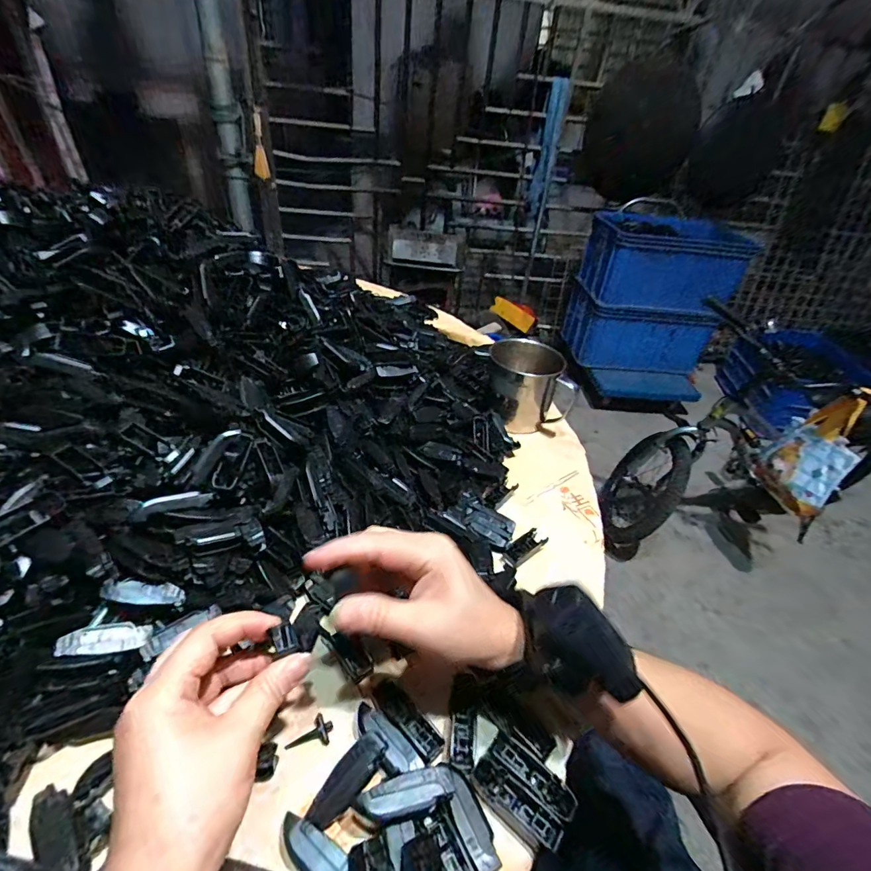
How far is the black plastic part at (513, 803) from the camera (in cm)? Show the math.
Endpoints: (474, 768), (559, 843)
Actual size ≈ 6.8 cm
Size in the image = √((559 - 474)² + (843 - 768)²) = 113 px
Focal length ≈ 450 px
Depth = focal length · actual size / size in the image = 450 · 6.8 / 113 = 27.1 cm
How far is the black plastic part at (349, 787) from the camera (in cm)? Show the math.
Endpoints: (378, 739), (313, 825)
Actual size ≈ 6.2 cm
Size in the image = √((378 - 313)² + (825 - 739)²) = 108 px
Depth = focal length · actual size / size in the image = 450 · 6.2 / 108 = 25.8 cm
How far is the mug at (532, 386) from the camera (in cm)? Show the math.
Endpoints: (524, 338), (524, 434)
Actual size ≈ 12.2 cm
Size in the image = 434 - 338 = 96 px
Depth = focal length · actual size / size in the image = 450 · 12.2 / 96 = 57.2 cm
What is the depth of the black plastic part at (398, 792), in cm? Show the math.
Endpoints: (354, 808), (451, 774)
Actual size ≈ 5.6 cm
Size in the image = √((451 - 354)² + (808 - 774)²) = 103 px
Depth = focal length · actual size / size in the image = 450 · 5.6 / 103 = 24.5 cm
